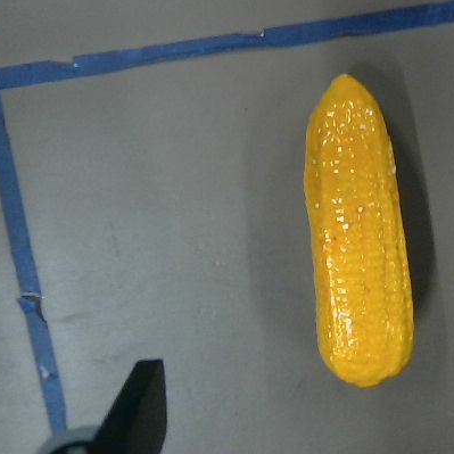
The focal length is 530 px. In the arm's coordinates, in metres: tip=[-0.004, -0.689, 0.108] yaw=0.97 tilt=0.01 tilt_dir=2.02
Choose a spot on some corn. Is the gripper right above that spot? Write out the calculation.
Corn: pixel (364, 325)
Where the gripper would land: (302, 284)
Error right in the picture ≈ 0.024 m
Error up in the picture ≈ -0.008 m
Picture right, in the arm's axes = (cos(yaw), sin(yaw)) = (cos(0.97), sin(0.97)) = (0.565, 0.825)
Picture up, in the arm's axes = (-sin(yaw), cos(yaw)) = (-0.825, 0.565)
Move = error right × picture right + error up × picture up = 0.024 × (0.565, 0.825) + (-0.008) × (-0.825, 0.565) = (0.020, 0.015) m
Target = tip + move = (-0.004, -0.689) + (0.020, 0.015) = (0.016, -0.674) m
Distance to move = √(0.020² + 0.015²) = 0.025 m
Lined up (within 0.02 m)? 0.025 ≥ 0.02, so no
